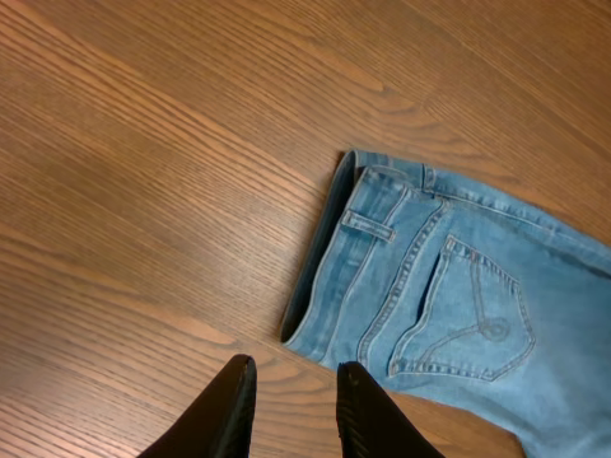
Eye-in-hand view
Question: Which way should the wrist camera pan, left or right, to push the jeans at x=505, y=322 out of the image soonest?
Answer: left

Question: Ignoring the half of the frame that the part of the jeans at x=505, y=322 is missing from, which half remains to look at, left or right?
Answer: right

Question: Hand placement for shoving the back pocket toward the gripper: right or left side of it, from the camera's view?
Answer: right

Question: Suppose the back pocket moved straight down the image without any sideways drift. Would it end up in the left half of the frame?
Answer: no

